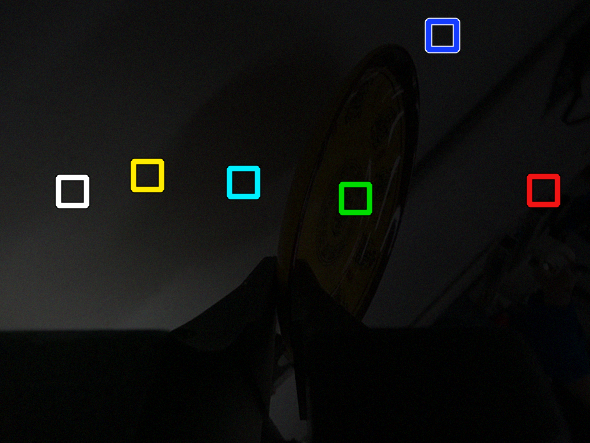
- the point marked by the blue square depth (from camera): 0.230 m
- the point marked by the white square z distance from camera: 0.143 m
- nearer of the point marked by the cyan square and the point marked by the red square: the point marked by the cyan square
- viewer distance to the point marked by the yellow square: 0.159 m
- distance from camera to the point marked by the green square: 0.197 m
